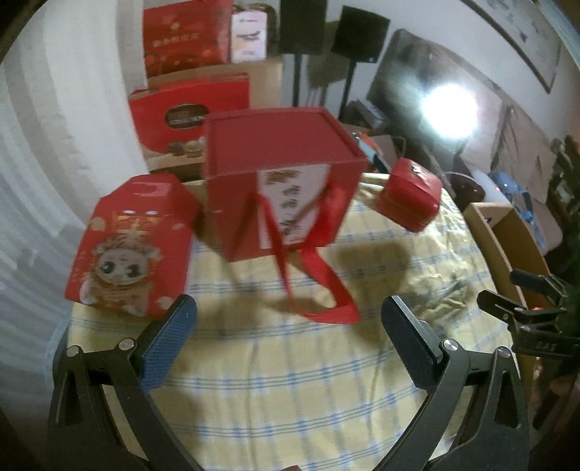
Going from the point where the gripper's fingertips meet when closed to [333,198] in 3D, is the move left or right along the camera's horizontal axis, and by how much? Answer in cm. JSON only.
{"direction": "right", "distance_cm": 3.3}

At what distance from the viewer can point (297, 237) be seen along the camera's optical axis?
0.713 feet

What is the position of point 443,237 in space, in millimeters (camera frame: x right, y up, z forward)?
(231, -6, 275)

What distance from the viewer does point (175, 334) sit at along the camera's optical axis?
0.265 feet

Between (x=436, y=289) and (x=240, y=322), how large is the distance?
0.229 m

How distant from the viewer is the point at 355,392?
15.8cm

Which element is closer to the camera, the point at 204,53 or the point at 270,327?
the point at 270,327

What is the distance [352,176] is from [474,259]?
0.873ft

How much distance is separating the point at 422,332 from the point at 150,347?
103 millimetres

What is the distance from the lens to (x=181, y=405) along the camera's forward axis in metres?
0.136

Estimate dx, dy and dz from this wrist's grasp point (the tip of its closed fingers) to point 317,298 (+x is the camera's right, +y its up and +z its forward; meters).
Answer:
(0.029, -0.029, 0.081)

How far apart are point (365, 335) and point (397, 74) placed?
1.034 meters

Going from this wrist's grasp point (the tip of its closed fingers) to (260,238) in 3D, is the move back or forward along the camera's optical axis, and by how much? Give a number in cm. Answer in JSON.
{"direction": "forward", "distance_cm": 7.3}

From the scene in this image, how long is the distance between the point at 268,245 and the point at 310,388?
5.53 inches

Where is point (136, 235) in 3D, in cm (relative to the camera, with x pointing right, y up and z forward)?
(-16.8, -0.2, 20.7)

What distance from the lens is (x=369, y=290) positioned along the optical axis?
221mm

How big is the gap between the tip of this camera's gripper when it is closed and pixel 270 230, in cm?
4.5

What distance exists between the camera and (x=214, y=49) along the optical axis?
1.270ft

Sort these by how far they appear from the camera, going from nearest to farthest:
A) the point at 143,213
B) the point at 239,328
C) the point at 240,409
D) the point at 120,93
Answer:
1. the point at 240,409
2. the point at 239,328
3. the point at 143,213
4. the point at 120,93

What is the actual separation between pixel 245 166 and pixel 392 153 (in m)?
0.717

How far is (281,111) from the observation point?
0.636 ft

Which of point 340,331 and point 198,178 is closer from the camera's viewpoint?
point 340,331

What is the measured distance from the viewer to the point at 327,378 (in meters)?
0.166

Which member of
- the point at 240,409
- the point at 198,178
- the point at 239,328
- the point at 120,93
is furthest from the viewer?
the point at 198,178

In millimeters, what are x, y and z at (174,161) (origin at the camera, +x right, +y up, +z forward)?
(-319, 206, 551)

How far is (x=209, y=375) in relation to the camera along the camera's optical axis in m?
0.158
